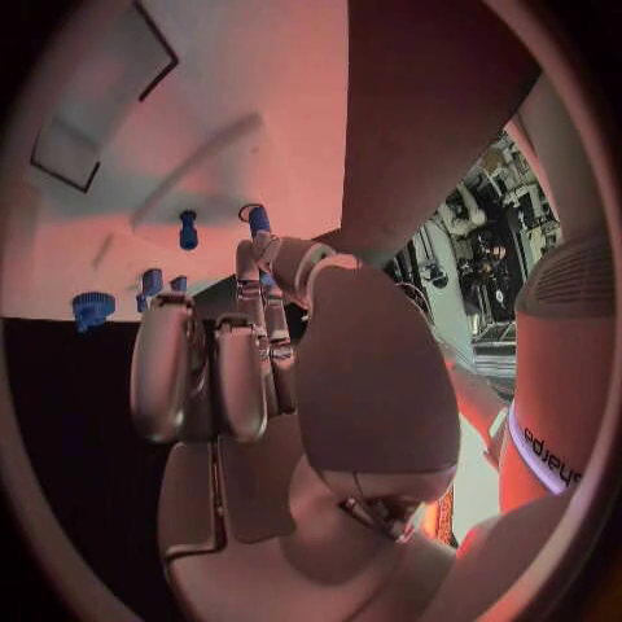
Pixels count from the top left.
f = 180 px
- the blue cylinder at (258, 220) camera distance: 124mm
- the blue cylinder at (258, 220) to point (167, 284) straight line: 143mm
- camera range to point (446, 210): 1588mm
